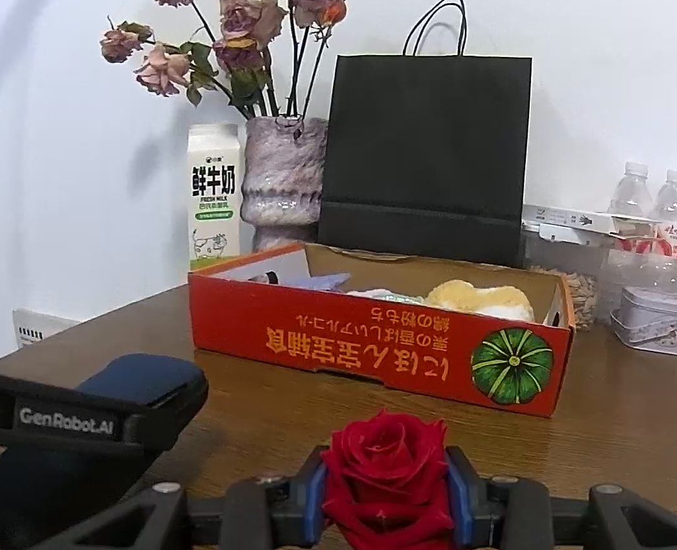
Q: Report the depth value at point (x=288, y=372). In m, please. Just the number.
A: 0.388
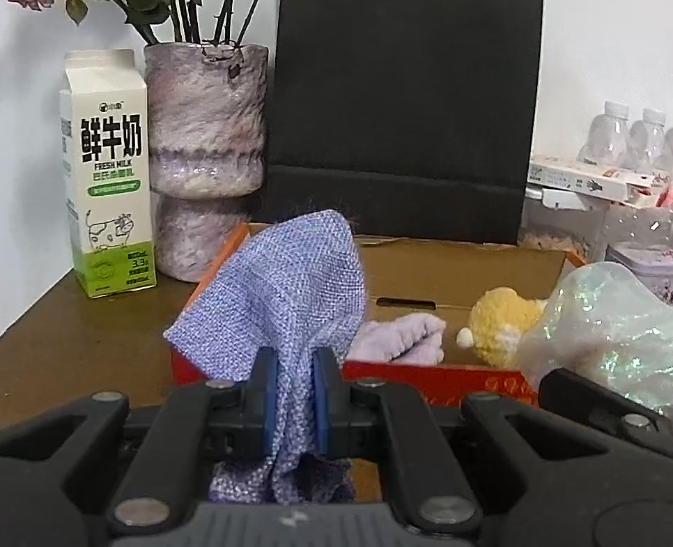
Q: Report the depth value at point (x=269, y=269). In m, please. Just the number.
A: 0.185
